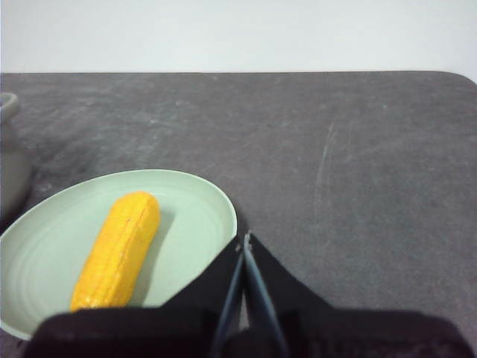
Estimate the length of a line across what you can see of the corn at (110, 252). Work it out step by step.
True size ~ 3.8 cm
Edge pixels: (94, 245), (141, 265)
Apparent size = sqrt((141 - 94)**2 + (265 - 245)**2) = 51 px
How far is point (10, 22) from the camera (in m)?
0.76
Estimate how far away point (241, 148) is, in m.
0.46
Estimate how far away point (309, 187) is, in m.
0.37
